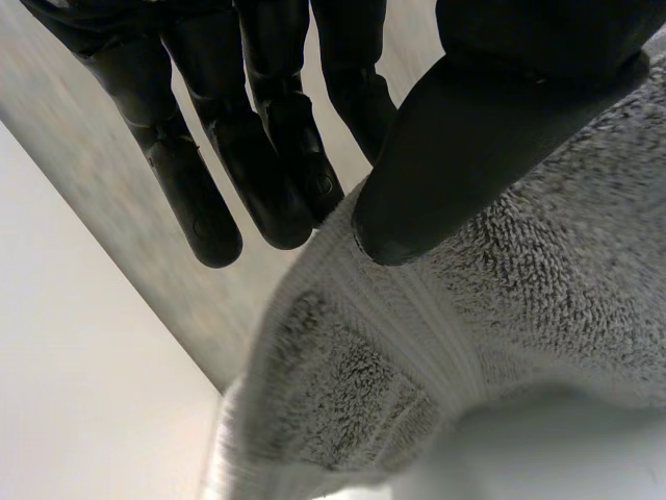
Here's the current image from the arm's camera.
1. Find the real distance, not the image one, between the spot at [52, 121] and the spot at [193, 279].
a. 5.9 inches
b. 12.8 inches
b.
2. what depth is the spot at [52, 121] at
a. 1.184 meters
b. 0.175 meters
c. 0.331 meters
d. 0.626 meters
d.
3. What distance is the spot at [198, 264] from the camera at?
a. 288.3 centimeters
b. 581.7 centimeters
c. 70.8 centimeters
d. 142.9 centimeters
c.
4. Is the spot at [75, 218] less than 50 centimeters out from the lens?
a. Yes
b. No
b.
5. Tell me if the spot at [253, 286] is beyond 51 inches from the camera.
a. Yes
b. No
b.
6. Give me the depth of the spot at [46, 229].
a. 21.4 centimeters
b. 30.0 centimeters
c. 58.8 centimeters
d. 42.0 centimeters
c.
